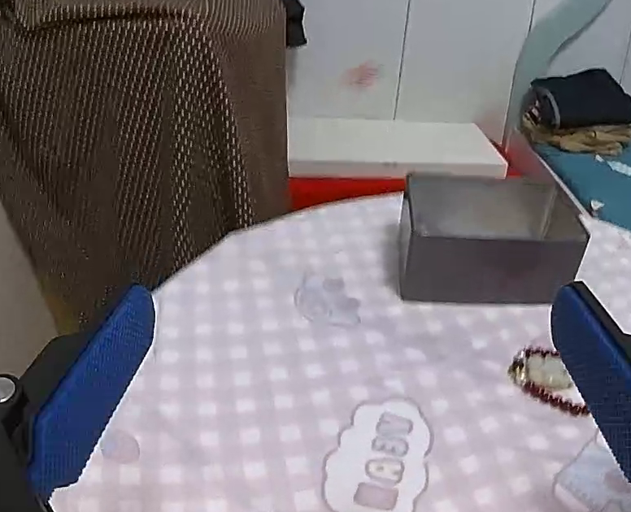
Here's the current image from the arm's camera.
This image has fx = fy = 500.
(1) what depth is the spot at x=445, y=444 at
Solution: 28.8cm.
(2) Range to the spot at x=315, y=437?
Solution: 29.4cm.
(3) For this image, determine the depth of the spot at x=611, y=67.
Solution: 138.1cm.
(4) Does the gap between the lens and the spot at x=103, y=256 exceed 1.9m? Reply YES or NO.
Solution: NO.
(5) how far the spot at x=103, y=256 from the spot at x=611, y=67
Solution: 160.7cm.
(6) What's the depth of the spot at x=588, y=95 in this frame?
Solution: 123.0cm.
